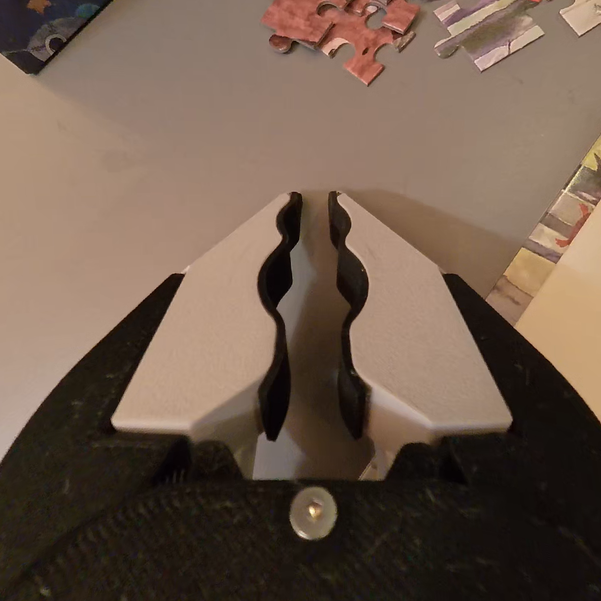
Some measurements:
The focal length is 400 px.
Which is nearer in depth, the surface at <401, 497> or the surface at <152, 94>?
The surface at <401, 497>
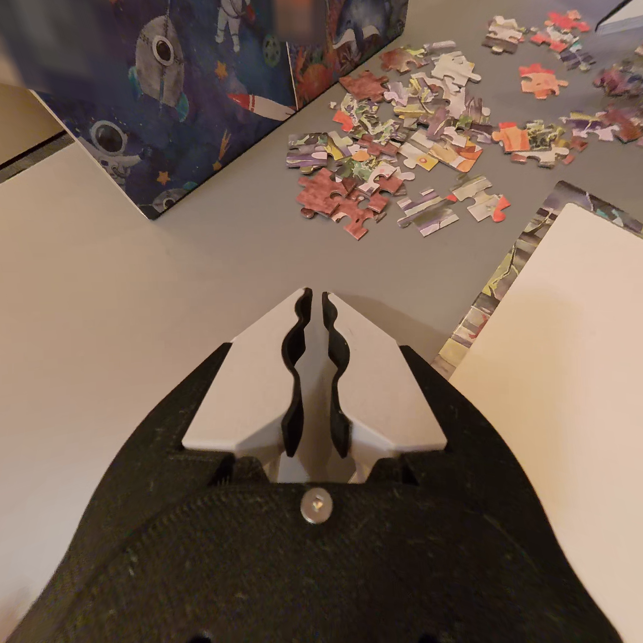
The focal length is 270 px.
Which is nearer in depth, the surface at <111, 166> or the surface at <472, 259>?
The surface at <111, 166>
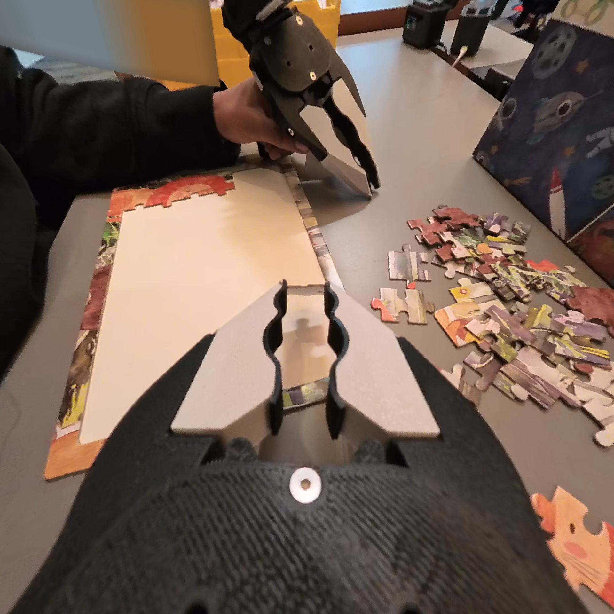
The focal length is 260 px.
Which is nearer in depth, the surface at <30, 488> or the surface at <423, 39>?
The surface at <30, 488>
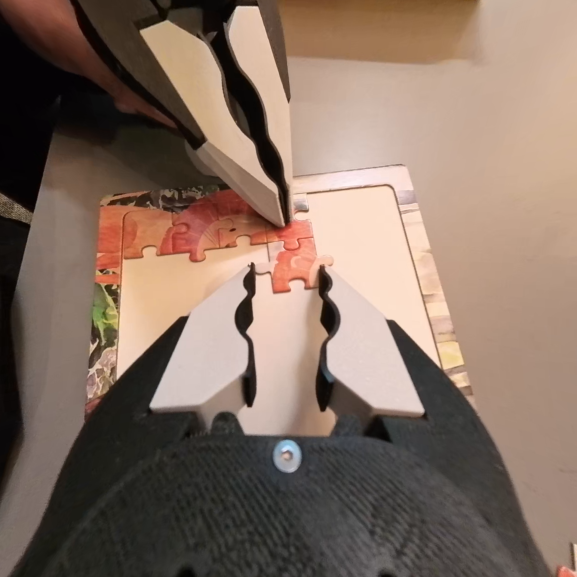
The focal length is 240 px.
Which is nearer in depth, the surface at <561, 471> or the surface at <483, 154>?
The surface at <561, 471>
